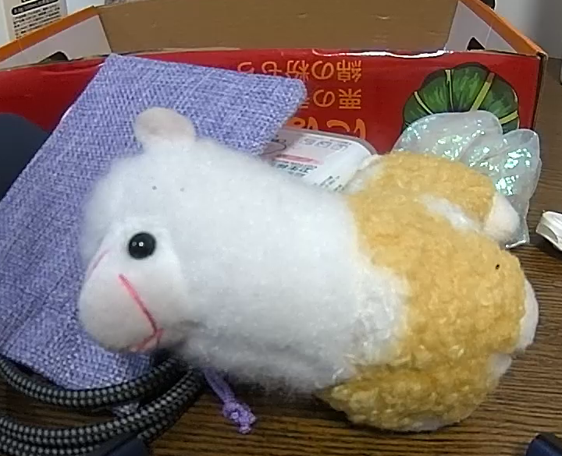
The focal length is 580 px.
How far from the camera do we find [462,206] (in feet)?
0.493

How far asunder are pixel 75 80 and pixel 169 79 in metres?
0.081

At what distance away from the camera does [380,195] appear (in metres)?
0.133

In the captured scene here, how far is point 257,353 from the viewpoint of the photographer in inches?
5.03

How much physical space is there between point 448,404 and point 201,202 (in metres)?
0.075

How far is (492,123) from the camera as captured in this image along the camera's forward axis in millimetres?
217

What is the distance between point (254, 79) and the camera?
0.221 meters

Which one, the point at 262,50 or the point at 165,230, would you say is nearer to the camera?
the point at 165,230

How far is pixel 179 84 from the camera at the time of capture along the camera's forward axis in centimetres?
22.1

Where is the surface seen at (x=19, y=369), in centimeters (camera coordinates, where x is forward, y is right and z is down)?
(16.3, -8.2, 4.1)

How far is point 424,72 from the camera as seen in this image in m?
0.255

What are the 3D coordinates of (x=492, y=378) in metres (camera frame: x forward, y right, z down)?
(0.129, 0.050, 0.035)

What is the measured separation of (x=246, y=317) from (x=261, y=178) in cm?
3.3

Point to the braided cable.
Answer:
(64, 406)

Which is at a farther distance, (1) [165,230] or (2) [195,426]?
(2) [195,426]

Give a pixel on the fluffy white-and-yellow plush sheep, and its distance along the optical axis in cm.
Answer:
(314,273), 12.2 cm

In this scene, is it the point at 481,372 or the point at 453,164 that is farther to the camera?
the point at 453,164

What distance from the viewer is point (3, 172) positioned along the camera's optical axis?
22.6cm
